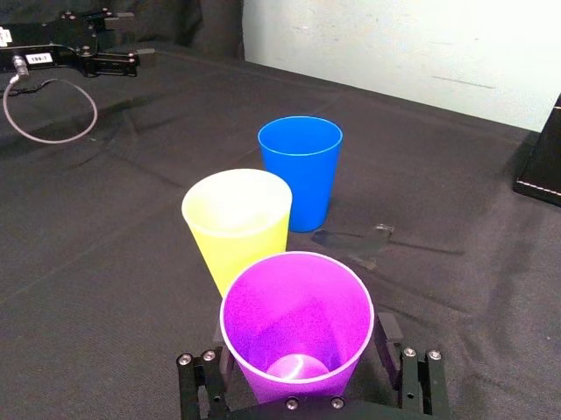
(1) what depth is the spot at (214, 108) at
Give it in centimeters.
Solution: Depth: 50.8 cm.
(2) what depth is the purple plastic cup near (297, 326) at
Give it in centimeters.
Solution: Depth: 18.7 cm.
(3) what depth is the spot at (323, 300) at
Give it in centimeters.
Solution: Depth: 17.6 cm.
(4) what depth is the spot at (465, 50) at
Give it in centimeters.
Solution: Depth: 66.1 cm.
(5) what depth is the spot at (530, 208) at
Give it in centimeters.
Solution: Depth: 31.4 cm.
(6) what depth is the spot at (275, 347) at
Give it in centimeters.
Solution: Depth: 19.0 cm.
